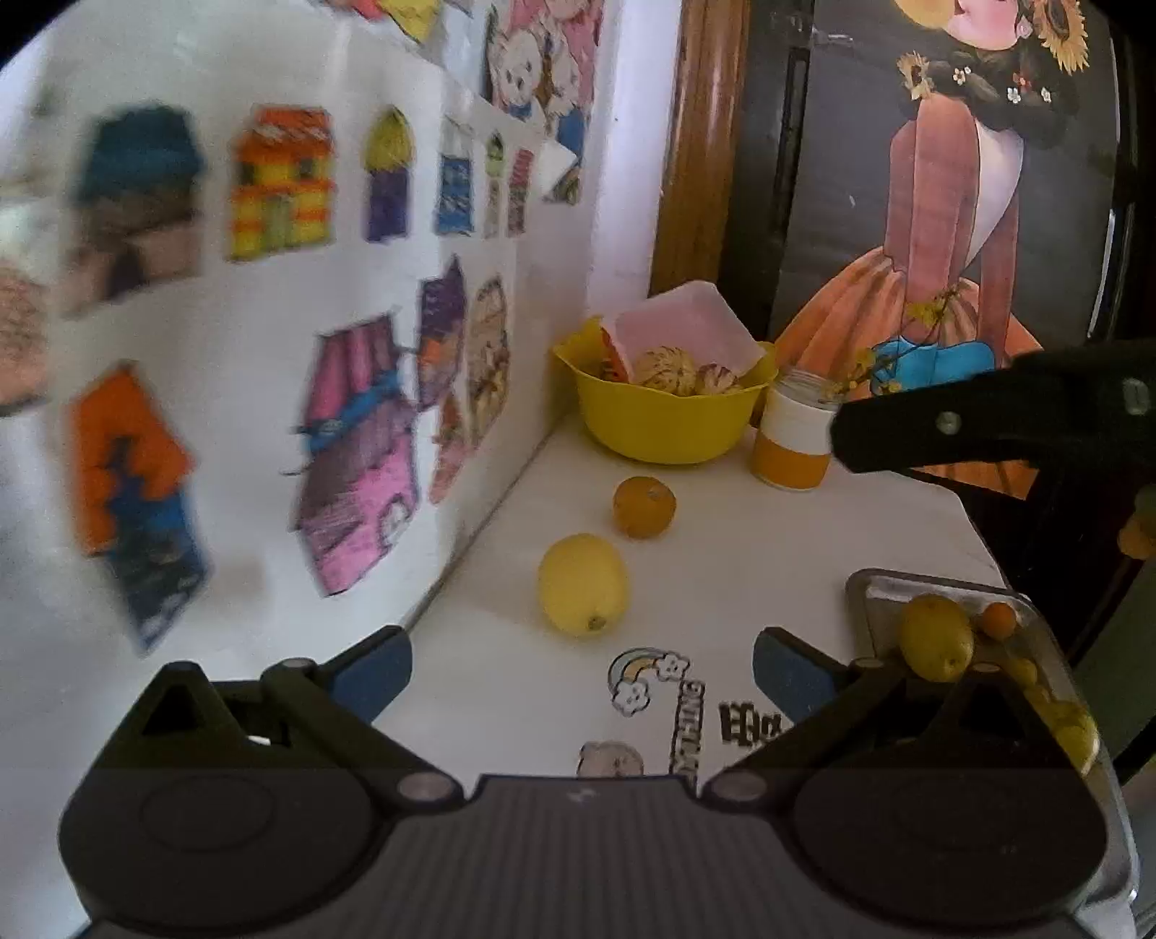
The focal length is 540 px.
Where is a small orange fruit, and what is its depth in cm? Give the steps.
Pixel: (644, 503)
Edge pixels: (613, 507), (675, 507)
Size in the image = 675 - 613 = 62 px
Real size ~ 4.8 cm
Distance from the camera = focal length * real size / size in the image = 540 * 4.8 / 62 = 41.8 cm
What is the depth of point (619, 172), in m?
0.512
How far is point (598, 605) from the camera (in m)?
0.287
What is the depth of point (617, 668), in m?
0.294
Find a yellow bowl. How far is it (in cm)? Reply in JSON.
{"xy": [648, 425], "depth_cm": 45.1}
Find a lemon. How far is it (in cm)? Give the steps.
Pixel: (584, 585)
Edge pixels: (583, 534), (583, 636)
Size in the image = 636 - 534 = 102 px
Real size ~ 5.8 cm
Distance from the camera = focal length * real size / size in the image = 540 * 5.8 / 102 = 30.7 cm
